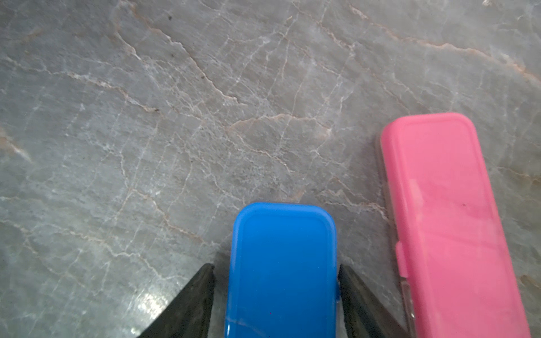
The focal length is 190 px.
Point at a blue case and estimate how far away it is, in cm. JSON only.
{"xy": [282, 268], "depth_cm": 8.1}
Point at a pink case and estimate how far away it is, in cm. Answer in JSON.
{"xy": [453, 258], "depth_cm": 8.8}
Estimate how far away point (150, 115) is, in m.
0.111
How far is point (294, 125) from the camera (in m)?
0.114
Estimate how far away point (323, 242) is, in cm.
8.3
